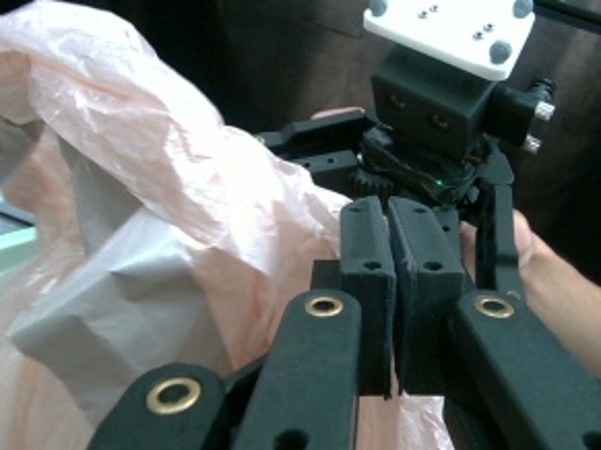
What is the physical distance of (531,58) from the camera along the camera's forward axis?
103.6cm

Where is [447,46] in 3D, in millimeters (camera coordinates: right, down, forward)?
(46, -56, 135)

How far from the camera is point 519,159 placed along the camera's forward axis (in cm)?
116.3

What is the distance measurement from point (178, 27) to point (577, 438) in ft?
4.673

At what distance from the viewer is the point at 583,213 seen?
1174 millimetres

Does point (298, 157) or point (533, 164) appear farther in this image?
point (533, 164)

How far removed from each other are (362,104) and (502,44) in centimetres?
114.8

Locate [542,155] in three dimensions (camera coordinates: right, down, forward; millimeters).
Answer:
(645, -185, 1139)

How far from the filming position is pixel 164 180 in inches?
4.37

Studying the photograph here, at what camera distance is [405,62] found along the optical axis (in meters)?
0.154

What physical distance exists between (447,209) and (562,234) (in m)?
1.261

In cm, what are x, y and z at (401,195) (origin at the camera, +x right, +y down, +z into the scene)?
(4.1, -1.2, 18.0)

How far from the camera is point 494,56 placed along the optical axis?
5.02 inches

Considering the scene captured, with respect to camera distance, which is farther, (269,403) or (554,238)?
(554,238)

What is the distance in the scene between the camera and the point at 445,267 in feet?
0.255

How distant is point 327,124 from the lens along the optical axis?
0.199m

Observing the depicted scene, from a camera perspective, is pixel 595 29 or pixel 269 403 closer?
pixel 269 403

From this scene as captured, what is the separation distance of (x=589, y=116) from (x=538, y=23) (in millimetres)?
268

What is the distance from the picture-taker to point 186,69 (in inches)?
53.05

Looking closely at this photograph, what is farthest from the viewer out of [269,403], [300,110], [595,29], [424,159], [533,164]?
[300,110]

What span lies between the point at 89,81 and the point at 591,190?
52.09 inches

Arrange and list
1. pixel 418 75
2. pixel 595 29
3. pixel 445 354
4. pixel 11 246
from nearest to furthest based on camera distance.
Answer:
pixel 445 354 < pixel 418 75 < pixel 11 246 < pixel 595 29

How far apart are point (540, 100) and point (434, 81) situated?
3.5 centimetres
